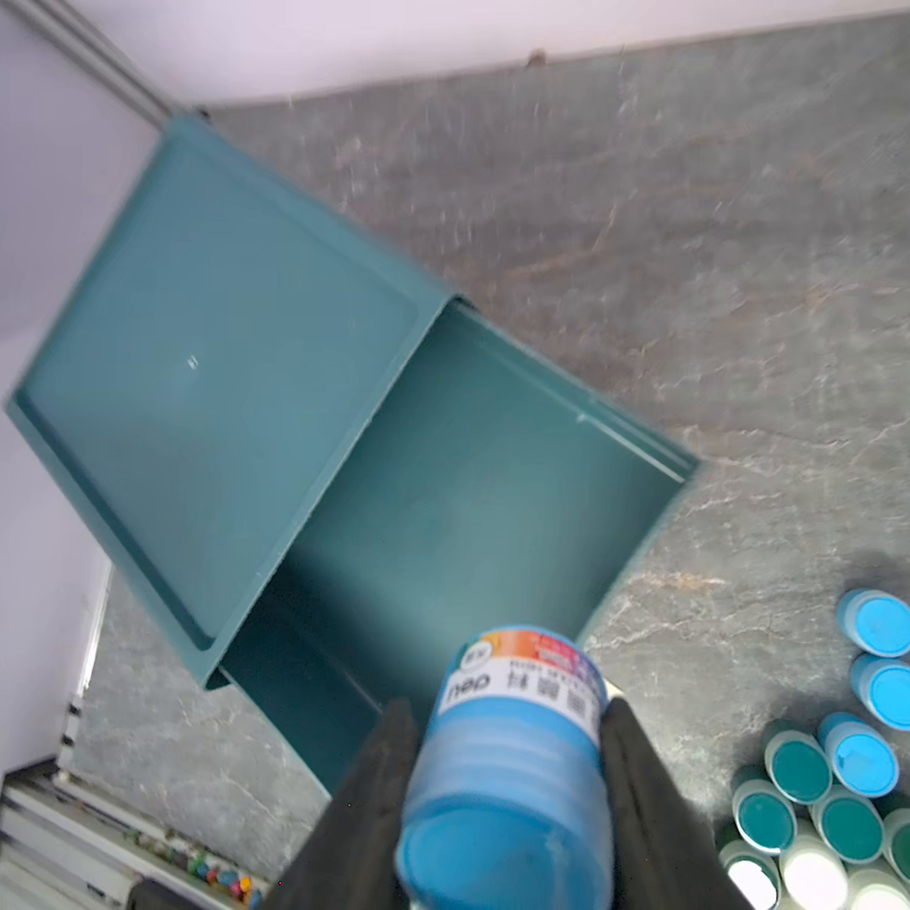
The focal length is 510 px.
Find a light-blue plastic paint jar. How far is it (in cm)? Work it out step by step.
Position in the image: (877, 617)
Edges: (862, 648), (892, 595)
Apparent span = sqrt((892 - 862)^2 + (648 - 595)^2) = 61 px
Actual span: about 3.4 cm
Depth = focal length * actual span / apparent span = 510 * 3.4 / 61 = 28.4 cm
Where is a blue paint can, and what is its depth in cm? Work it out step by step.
Position in the image: (897, 693)
Edges: (875, 717), (909, 665)
Apparent span = sqrt((909 - 875)^2 + (717 - 665)^2) = 62 px
Actual span: about 3.3 cm
Depth = focal length * actual span / apparent span = 510 * 3.3 / 62 = 27.1 cm
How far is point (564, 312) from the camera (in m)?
0.42
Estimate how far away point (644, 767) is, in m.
0.08
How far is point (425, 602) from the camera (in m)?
0.26
